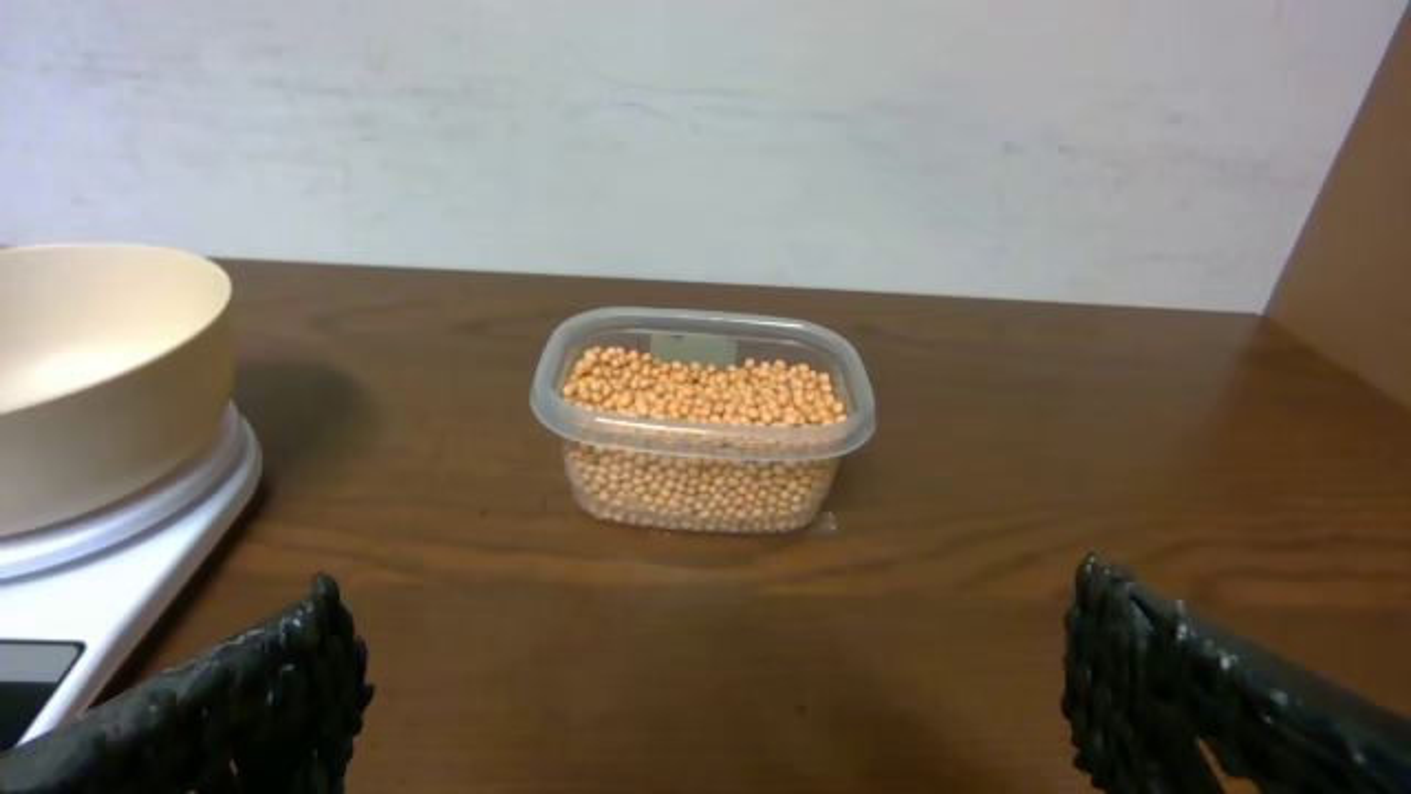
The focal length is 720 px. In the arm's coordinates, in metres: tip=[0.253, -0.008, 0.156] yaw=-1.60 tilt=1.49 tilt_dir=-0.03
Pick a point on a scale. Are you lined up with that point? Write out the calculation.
Scale: pixel (95, 572)
Where the gripper would land if it went straight down: below the image
Offset right in the image ≈ -0.230 m
Offset up in the image ≈ 0.140 m
Image right, in the arm's axes = (cos(yaw), sin(yaw)) = (cos(-1.60), sin(-1.60)) = (-0.029, -1.000)
Image up, in the arm's axes = (-sin(yaw), cos(yaw)) = (1.000, -0.029)
Move = offset right * image right + offset up * image up = -0.230 * (-0.029, -1.000) + 0.140 * (1.000, -0.029) = (0.147, 0.226) m
New position = tip + move = (0.253, -0.008) + (0.147, 0.226) = (0.400, 0.218) m
Distance to move = sqrt(0.147^2 + 0.226^2) = 0.270 m
Lined up (within 0.02 m)? 0.270 >= 0.02, so no
